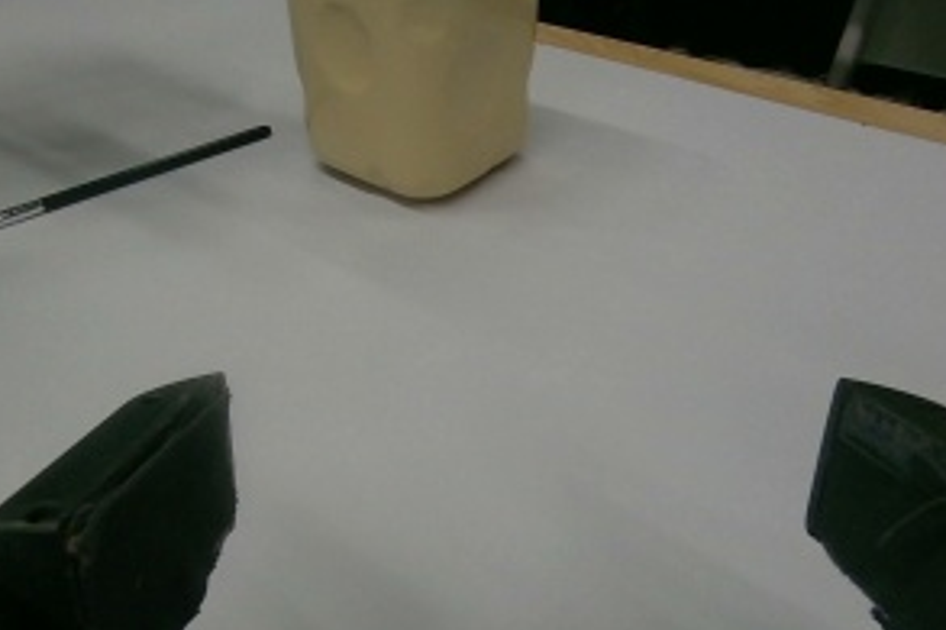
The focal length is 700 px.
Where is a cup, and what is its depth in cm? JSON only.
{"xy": [414, 79], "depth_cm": 25.9}
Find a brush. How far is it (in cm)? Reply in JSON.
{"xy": [114, 185], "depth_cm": 31.9}
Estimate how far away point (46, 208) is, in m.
0.305
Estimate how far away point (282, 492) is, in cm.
19.4
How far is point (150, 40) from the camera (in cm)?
46.4
